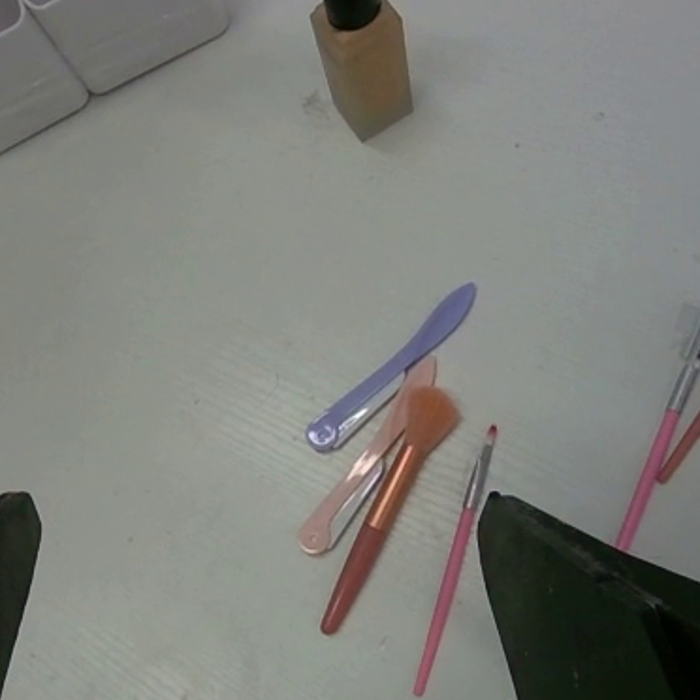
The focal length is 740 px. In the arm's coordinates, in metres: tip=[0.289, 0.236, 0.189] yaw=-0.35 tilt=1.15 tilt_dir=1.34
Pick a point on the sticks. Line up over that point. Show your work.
Sticks: at (382, 503)
Spot straight below the gripper: (373, 568)
Offset right in the picture ~ 0.005 m
Offset up in the picture ~ 0.027 m
Picture right, in the arm's axes = (cos(yaw), sin(yaw)) = (cos(-0.35), sin(-0.35)) = (0.939, -0.343)
Picture up, in the arm's axes = (-sin(yaw), cos(yaw)) = (0.343, 0.939)
Move = offset right * picture right + offset up * picture up = 0.005 * (0.939, -0.343) + 0.027 * (0.343, 0.939) = (0.014, 0.024) m
Goal = tip + move = (0.289, 0.236) + (0.014, 0.024) = (0.303, 0.260) m
Length of the move = sqrt(0.014**2 + 0.024**2) = 0.028 m
Lined up before moving (within 0.02 m)? 0.028 >= 0.02, so no
